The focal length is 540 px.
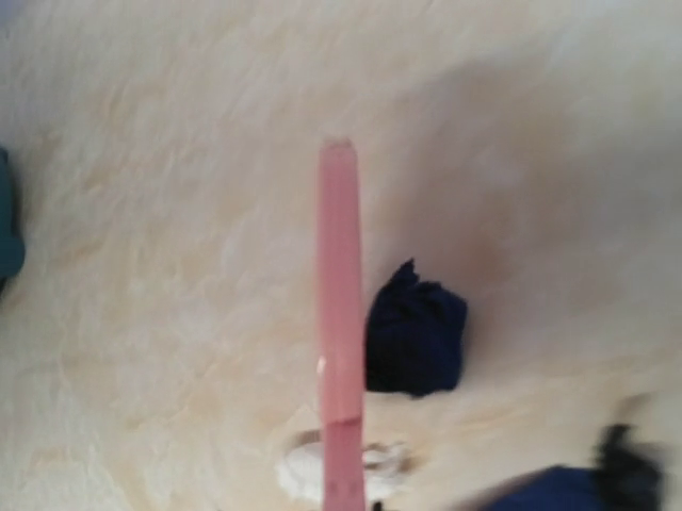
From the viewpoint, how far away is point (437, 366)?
8.69 inches

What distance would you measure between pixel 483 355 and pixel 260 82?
20.2 centimetres

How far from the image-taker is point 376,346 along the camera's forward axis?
0.230 meters

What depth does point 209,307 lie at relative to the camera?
300mm

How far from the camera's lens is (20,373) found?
0.384 metres

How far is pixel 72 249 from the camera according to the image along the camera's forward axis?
376mm

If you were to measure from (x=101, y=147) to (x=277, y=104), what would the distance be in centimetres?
16.1

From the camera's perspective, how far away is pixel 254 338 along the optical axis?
11.09 inches

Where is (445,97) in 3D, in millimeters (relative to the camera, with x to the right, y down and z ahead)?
(53, -76, 253)

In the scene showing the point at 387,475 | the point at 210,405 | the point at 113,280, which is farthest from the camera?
the point at 113,280

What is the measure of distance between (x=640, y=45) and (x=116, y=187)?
0.327 m

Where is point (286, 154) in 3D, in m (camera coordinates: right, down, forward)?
(-0.027, -0.055, 0.294)

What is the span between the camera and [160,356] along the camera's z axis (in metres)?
0.312

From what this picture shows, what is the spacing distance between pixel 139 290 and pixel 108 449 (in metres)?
0.105

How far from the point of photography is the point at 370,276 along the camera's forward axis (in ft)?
0.839

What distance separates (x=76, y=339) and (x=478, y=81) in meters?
0.306

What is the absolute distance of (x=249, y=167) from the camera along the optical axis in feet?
1.000

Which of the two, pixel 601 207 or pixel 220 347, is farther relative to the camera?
pixel 220 347

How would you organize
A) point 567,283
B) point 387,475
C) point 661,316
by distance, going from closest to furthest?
point 661,316, point 567,283, point 387,475

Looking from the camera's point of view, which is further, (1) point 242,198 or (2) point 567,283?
(1) point 242,198

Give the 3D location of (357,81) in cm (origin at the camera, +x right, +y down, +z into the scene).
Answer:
(1.1, -9.2, 27.9)

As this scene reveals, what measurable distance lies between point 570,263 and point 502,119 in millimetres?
72

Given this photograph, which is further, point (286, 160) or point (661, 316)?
point (286, 160)
